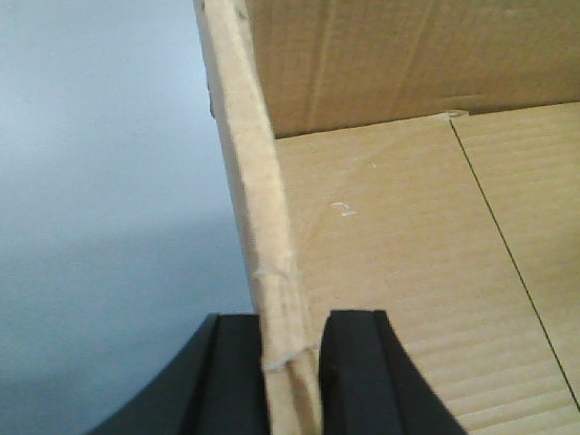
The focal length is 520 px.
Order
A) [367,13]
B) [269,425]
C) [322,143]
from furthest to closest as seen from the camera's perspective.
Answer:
[322,143] → [367,13] → [269,425]

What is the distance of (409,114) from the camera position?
337 mm

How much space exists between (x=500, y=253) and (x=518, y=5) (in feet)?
0.455

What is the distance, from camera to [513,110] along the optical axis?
1.169ft

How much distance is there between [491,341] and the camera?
29.0 cm

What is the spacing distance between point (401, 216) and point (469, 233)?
0.042 metres

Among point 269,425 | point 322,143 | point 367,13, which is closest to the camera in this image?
point 269,425

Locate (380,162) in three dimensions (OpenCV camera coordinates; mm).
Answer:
(57, -35, 327)

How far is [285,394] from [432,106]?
285 mm

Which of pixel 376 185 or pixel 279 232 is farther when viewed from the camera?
pixel 376 185

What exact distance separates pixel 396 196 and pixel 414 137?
0.046 metres

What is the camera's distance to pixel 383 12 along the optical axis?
0.243m

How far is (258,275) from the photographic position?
0.088m

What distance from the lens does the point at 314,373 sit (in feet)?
0.281

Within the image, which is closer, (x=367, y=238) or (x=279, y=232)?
(x=279, y=232)

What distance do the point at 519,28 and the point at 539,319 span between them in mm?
162

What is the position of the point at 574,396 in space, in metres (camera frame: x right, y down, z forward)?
(0.152, 0.096, 0.284)

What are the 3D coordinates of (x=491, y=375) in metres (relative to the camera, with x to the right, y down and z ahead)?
(0.107, 0.084, 0.281)

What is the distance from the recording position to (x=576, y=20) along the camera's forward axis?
0.280 m

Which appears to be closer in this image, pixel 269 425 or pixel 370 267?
pixel 269 425

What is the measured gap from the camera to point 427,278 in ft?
0.983

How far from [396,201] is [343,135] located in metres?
0.055

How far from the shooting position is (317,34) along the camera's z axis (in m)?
0.244
